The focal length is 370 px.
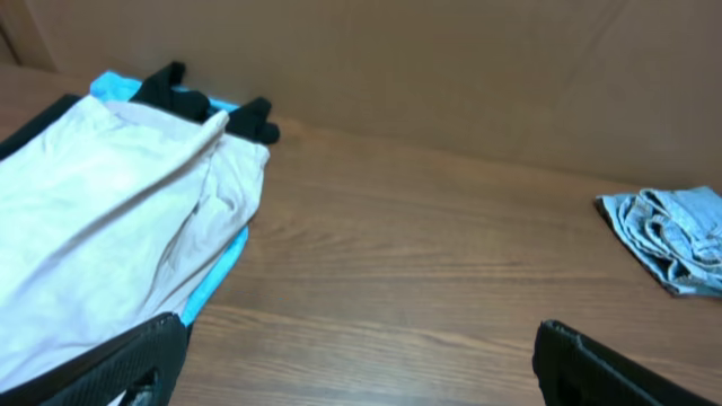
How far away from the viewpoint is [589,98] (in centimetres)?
59.9

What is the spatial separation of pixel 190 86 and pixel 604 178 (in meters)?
0.791

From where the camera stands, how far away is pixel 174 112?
544 mm

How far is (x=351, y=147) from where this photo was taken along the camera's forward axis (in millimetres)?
624

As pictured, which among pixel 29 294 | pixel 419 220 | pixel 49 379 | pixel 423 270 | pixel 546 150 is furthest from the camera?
pixel 546 150

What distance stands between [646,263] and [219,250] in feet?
2.032

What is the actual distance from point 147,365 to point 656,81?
0.750 m

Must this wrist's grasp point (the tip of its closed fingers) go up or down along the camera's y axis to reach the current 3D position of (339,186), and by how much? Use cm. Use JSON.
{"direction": "up", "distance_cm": 6.0}

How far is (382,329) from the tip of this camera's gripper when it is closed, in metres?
0.325

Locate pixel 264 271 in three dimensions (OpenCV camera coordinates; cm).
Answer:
(-11.4, 7.7, 42.2)

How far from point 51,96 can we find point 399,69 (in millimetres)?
533

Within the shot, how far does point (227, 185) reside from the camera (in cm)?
45.5

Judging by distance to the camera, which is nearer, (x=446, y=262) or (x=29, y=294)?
(x=29, y=294)

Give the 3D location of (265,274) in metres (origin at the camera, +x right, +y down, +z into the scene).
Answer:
(-0.112, 0.081, 0.420)

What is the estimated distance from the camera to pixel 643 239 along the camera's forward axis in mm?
592

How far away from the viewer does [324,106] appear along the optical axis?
0.624m

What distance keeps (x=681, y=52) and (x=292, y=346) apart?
2.238ft

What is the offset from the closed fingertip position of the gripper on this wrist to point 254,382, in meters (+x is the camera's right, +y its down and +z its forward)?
(-0.100, 0.132, 0.242)

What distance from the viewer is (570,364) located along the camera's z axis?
0.080 meters

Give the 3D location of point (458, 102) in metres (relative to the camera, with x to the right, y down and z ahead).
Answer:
(0.158, -0.170, 0.609)

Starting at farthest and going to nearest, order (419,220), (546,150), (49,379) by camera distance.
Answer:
1. (546,150)
2. (419,220)
3. (49,379)

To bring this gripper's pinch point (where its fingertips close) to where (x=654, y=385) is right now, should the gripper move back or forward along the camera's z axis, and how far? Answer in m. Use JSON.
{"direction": "back", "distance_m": 0.035}

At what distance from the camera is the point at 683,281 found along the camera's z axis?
20.66 inches

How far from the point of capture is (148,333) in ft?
0.262

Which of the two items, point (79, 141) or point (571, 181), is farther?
point (571, 181)

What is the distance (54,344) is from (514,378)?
16.90 inches

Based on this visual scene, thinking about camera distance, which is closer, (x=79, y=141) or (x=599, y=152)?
(x=79, y=141)
